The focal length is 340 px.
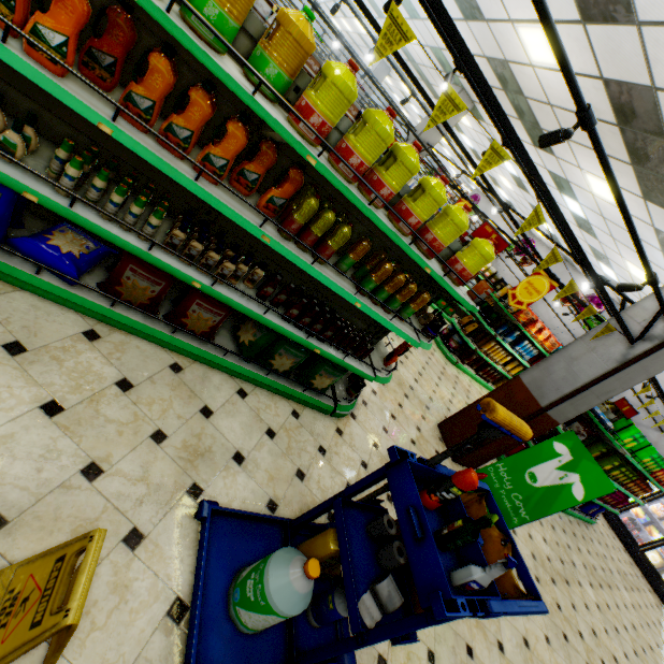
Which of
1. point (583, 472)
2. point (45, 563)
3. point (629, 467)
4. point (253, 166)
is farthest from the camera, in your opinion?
point (629, 467)

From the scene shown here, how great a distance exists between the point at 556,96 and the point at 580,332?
11.3 m

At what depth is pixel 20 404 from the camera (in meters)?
1.92

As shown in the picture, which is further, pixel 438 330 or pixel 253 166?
pixel 438 330

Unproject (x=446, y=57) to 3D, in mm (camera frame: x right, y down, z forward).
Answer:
(3178, -7631, 9428)

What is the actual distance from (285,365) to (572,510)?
858cm

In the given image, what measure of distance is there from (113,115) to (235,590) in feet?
8.80

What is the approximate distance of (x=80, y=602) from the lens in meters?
1.06

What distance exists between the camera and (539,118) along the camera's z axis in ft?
24.4

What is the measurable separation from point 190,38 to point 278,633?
10.4ft

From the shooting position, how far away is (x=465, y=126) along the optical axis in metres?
13.2

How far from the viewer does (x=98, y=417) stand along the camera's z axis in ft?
7.10

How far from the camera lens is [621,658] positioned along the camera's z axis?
17.5ft

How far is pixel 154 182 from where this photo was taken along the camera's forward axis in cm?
254

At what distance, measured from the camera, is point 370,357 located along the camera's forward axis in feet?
12.6

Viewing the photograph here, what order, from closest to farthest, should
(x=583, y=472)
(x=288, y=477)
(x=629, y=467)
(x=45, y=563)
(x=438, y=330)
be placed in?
(x=45, y=563) → (x=288, y=477) → (x=438, y=330) → (x=583, y=472) → (x=629, y=467)

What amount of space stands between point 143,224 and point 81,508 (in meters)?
1.80

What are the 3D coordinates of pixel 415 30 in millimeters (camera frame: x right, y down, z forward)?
(2434, -8816, 9920)

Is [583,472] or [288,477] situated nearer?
[288,477]

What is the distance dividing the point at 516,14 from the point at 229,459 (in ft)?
25.0

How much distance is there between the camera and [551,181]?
972cm

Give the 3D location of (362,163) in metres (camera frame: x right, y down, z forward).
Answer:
(0.20, -1.09, 2.22)

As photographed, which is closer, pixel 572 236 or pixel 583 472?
pixel 572 236
